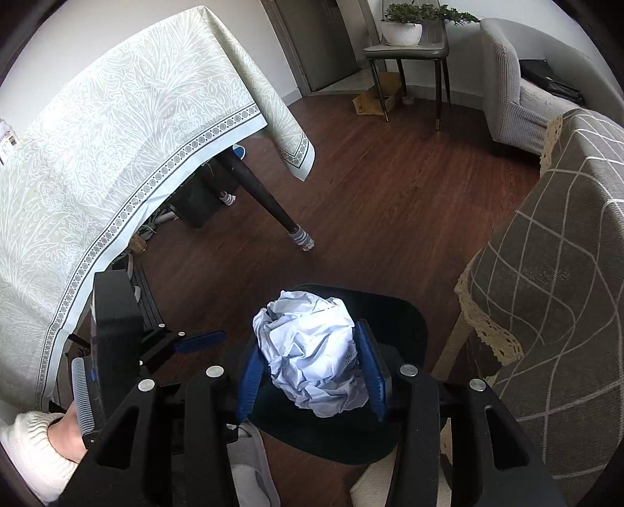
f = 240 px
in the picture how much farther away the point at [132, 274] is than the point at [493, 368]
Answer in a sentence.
Compared with the point at [493, 368], the point at [132, 274] is farther from the lens by 75 cm.
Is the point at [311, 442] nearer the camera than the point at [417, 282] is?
yes
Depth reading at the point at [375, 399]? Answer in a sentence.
The range from the camera to the point at [375, 399] is 7 cm.
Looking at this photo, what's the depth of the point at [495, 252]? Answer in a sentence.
The estimated depth of the point at [495, 252] from the camera is 16 cm.
